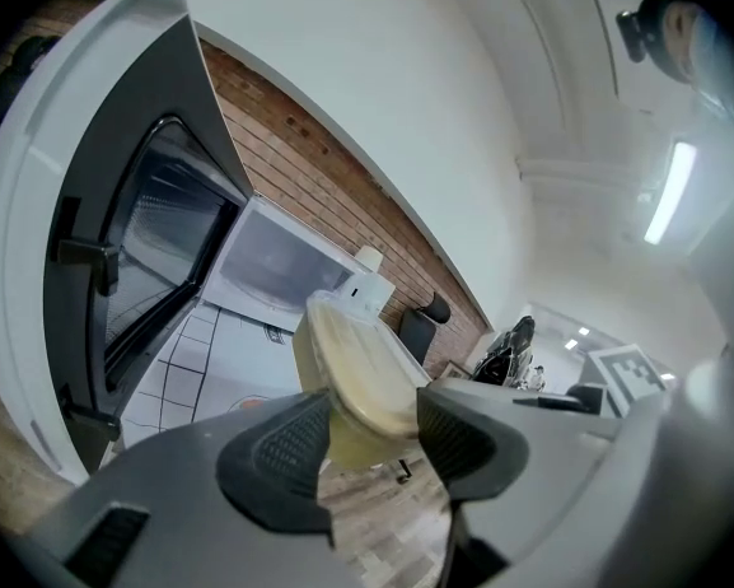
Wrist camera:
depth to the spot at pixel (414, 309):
131.3cm
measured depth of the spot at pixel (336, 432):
10.9cm
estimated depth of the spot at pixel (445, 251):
121.1cm
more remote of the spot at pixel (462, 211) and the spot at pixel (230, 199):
the spot at pixel (462, 211)
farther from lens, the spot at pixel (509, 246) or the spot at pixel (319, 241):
the spot at pixel (509, 246)
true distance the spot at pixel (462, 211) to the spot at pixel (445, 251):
30.1cm
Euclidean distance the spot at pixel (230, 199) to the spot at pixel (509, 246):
238.4cm
